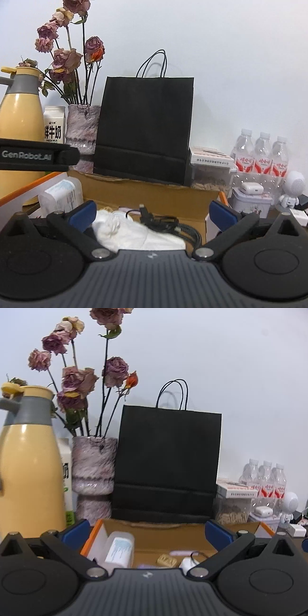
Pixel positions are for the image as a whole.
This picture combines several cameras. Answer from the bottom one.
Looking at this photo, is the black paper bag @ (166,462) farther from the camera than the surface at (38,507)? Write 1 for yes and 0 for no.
1
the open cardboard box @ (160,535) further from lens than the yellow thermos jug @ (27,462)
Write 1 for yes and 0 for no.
1
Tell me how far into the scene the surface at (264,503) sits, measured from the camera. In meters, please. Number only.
0.489
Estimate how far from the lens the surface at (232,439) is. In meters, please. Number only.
0.529
